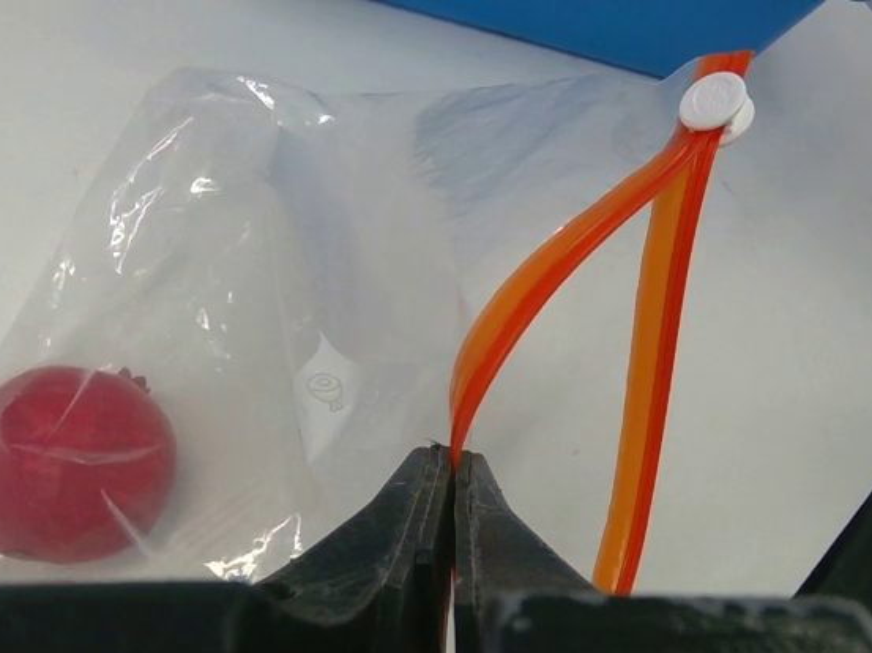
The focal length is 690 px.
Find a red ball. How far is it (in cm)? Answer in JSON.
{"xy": [63, 461], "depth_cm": 29.1}
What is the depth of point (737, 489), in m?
0.399
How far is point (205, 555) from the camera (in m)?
0.306
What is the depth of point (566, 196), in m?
0.426
